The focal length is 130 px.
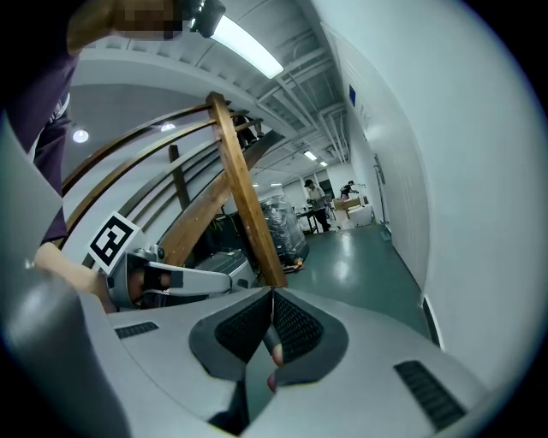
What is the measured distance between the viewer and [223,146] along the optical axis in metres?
1.073

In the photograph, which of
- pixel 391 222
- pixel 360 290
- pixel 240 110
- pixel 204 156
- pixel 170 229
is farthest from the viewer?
pixel 204 156

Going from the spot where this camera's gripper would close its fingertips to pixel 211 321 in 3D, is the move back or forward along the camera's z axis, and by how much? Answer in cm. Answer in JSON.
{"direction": "back", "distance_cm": 4.3}

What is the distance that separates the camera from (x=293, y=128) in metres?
2.371

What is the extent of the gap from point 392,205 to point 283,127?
2.277m

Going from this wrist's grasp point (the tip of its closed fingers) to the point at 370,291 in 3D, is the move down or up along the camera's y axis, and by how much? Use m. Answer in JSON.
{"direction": "down", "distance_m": 0.566}

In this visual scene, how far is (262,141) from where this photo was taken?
1.798 metres

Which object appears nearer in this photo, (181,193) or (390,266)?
(390,266)

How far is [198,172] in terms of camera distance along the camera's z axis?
2179mm

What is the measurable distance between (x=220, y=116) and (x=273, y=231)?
1.484 metres

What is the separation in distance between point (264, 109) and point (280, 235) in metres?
1.888

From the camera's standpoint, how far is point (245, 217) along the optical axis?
3.811 feet

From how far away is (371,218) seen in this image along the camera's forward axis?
3.140 meters

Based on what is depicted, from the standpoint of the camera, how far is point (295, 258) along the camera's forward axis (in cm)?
179.2

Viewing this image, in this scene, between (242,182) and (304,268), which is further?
(304,268)

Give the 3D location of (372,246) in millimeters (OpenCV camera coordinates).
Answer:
(1423, 379, 1588)

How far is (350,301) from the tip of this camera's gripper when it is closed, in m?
1.197

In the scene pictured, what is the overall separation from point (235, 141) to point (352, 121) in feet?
6.543

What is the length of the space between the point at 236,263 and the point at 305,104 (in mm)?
2778

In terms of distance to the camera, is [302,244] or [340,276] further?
[302,244]

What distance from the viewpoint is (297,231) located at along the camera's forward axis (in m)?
1.971

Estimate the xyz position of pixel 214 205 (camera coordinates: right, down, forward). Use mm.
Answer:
(-490, -124, 997)

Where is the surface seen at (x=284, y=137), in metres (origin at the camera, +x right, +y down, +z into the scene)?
(0.241, -1.916, 2.635)

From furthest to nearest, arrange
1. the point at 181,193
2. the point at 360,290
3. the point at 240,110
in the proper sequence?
1. the point at 181,193
2. the point at 240,110
3. the point at 360,290

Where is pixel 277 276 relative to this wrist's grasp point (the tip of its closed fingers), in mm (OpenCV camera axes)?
(44, 513, 1129)

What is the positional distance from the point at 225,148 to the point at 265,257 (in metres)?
1.089

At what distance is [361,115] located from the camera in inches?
38.52
